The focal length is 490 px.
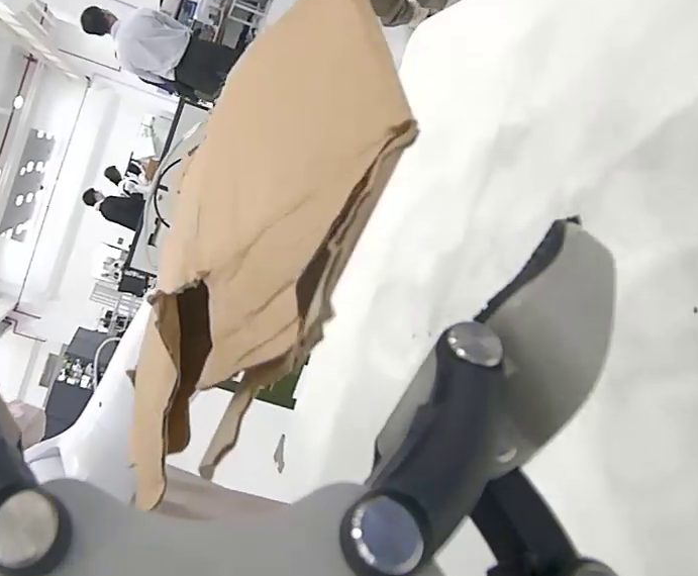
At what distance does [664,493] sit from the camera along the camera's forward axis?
274 mm

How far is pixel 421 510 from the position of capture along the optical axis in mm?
73

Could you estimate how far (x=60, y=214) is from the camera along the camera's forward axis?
554.5 centimetres

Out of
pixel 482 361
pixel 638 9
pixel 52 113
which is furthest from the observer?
pixel 52 113

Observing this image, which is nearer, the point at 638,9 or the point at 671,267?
the point at 671,267

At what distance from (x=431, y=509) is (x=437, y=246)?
0.426 m

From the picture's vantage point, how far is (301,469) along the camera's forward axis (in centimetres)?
63.4

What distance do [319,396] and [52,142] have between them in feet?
21.082

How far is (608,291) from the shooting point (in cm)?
9.5

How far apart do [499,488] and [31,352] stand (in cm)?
685.5

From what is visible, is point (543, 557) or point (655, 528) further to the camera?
point (655, 528)

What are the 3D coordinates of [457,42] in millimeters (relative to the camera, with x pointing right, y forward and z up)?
(119, 525, 264)

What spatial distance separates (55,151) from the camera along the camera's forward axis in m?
5.456

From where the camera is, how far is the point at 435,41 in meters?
0.570

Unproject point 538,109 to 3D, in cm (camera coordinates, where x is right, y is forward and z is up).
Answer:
(14.7, 39.9, 13.9)

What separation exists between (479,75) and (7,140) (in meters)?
6.883

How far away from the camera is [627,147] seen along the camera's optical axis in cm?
32.4

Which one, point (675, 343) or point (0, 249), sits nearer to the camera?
point (675, 343)

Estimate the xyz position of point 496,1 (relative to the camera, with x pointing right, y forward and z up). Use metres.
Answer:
(0.148, 0.474, 0.280)

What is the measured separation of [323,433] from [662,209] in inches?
16.79

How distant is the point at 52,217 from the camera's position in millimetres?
5537

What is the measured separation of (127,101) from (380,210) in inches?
239.55

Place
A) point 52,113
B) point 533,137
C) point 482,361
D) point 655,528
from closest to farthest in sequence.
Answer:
point 482,361 → point 655,528 → point 533,137 → point 52,113
